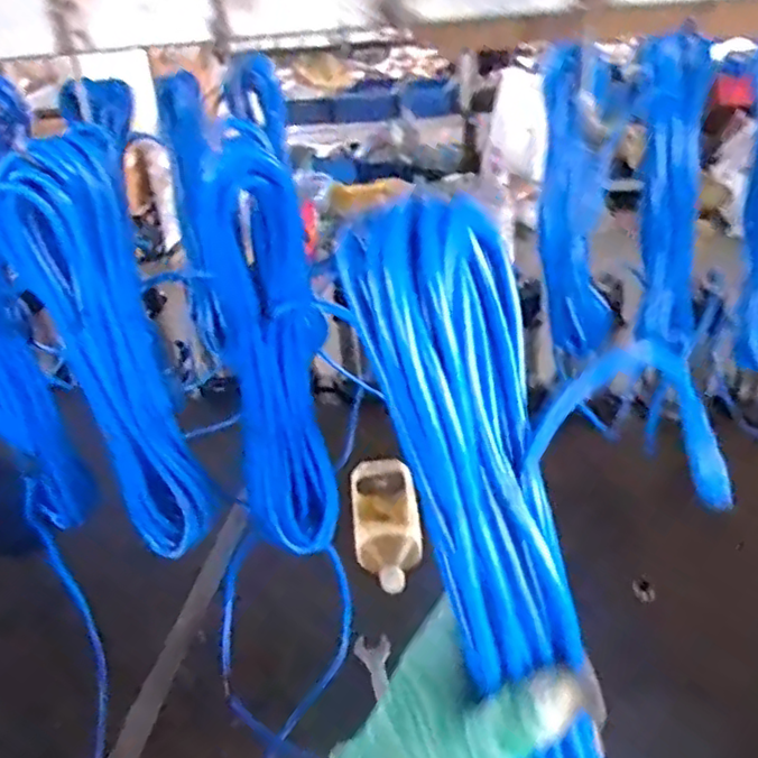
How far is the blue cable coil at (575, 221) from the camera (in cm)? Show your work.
Endpoints: (575, 43), (575, 358)
Physical size ≈ 34.2 cm
Size in the image = 358 - 43 = 315 px
Focal length ≈ 700 px
Distance from the camera = focal length × physical size / size in the image = 700 × 34.2 / 315 = 76.0 cm
